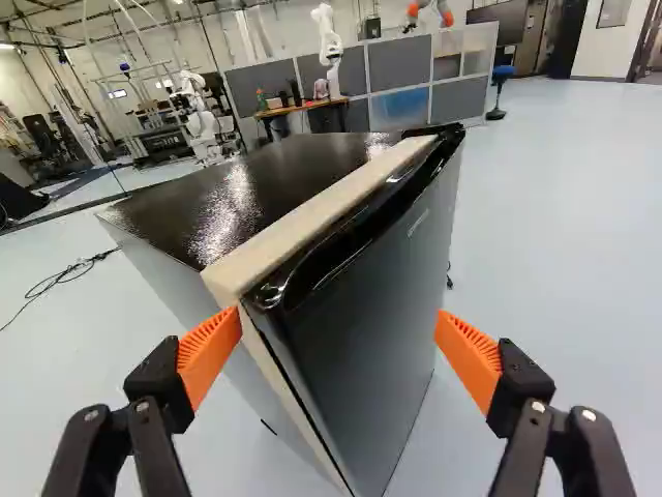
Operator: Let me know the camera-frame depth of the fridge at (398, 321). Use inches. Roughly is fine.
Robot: 15
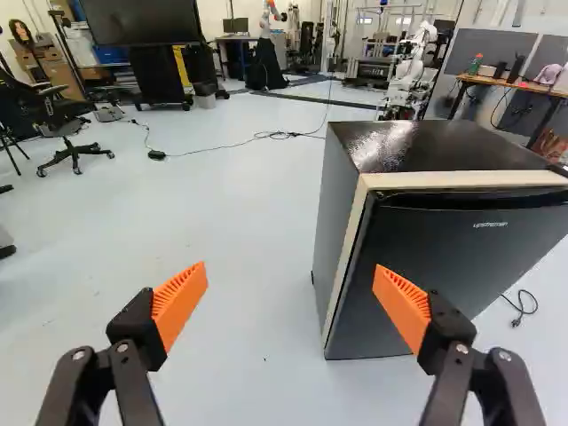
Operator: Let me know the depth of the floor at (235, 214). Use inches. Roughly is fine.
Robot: 61
